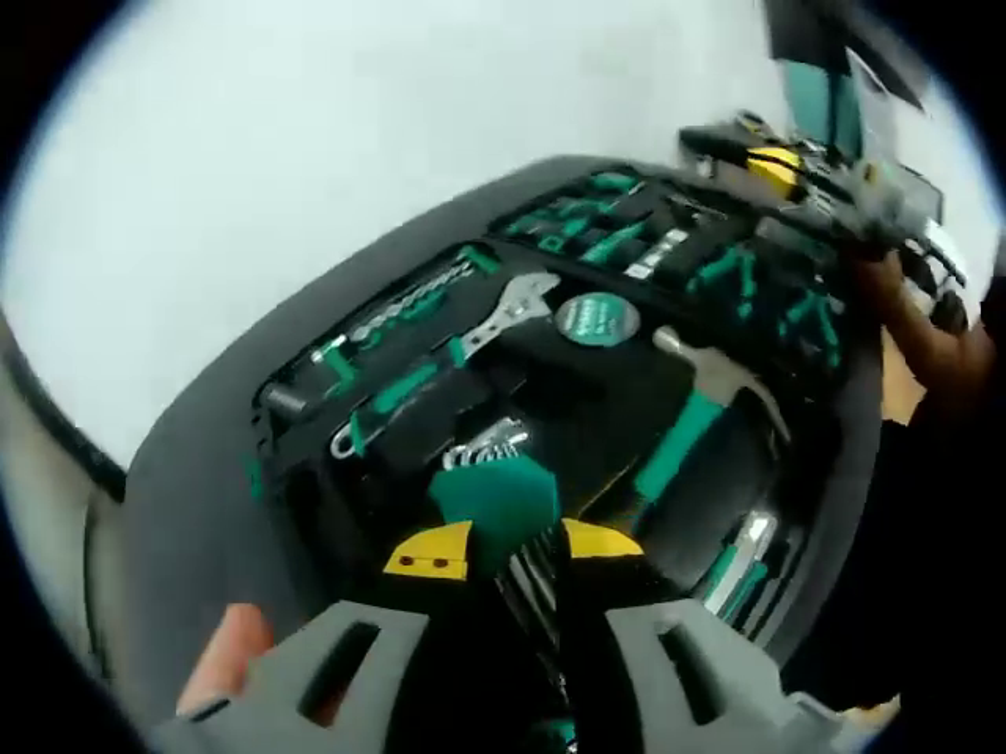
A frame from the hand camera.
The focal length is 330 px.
Question: Estimate the camera's range to the adjustable wrench.
A. 23.3 centimetres B. 45.8 centimetres C. 11.9 centimetres
Answer: A

Question: Determine whether the toolbox or the round green tape measure is closer to the camera.
A. the toolbox B. the round green tape measure
Answer: A

Question: what depth is the hammer at
A. 46.5 centimetres B. 8.9 centimetres C. 15.5 centimetres D. 26.9 centimetres
Answer: C

Question: Exceeds 2.7 centimetres in width: the round green tape measure?
A. Yes B. No
Answer: A

